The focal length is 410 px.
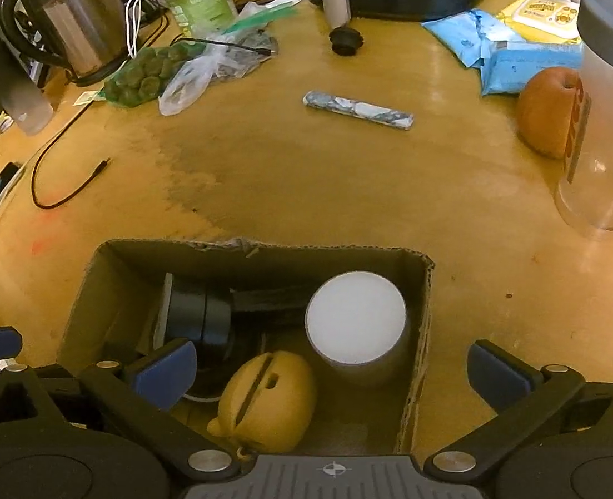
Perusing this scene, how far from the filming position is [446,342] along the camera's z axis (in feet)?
0.84

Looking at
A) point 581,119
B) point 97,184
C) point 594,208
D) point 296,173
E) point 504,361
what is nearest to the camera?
point 504,361

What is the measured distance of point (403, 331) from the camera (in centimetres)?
20.0

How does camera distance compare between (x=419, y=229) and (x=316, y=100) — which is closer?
(x=419, y=229)

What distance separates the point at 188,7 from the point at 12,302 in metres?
0.46

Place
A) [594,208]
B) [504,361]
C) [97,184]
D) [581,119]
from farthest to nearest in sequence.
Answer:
1. [97,184]
2. [594,208]
3. [581,119]
4. [504,361]

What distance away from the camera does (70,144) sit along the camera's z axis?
531 millimetres

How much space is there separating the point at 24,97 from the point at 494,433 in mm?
776

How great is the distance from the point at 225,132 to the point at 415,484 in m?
0.42

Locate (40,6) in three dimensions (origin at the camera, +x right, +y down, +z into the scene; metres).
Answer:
(-0.450, -0.394, 0.498)

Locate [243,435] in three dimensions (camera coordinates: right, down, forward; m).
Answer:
(-0.034, 0.098, 0.203)

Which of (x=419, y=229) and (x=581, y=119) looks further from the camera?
(x=419, y=229)

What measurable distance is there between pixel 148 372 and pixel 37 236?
45.2cm

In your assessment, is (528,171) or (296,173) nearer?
(528,171)

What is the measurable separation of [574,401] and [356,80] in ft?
1.35

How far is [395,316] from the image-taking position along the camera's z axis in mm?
205

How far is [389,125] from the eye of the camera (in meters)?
0.37

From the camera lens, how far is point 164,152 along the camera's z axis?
0.44m

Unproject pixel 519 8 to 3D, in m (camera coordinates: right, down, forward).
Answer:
(0.248, -0.285, 0.384)

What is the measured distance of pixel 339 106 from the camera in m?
0.39

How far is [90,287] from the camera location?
27.0 centimetres

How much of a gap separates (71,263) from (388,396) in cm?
34.4

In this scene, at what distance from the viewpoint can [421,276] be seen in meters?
0.21
